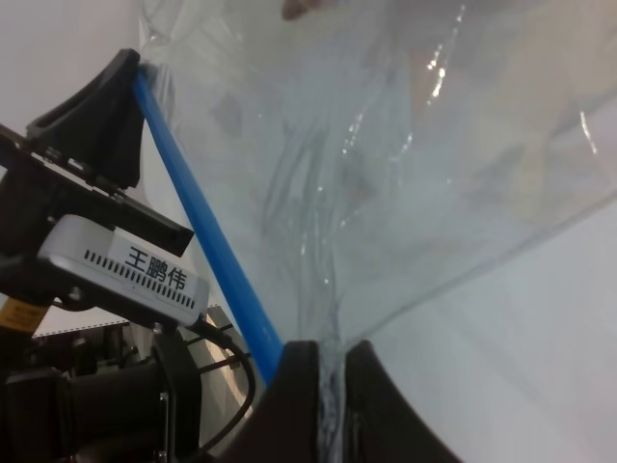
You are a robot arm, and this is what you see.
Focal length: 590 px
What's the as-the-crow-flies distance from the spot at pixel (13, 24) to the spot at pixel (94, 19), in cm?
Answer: 9
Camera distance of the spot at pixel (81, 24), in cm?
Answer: 69
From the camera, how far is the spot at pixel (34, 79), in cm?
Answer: 71
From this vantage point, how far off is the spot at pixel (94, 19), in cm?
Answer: 69
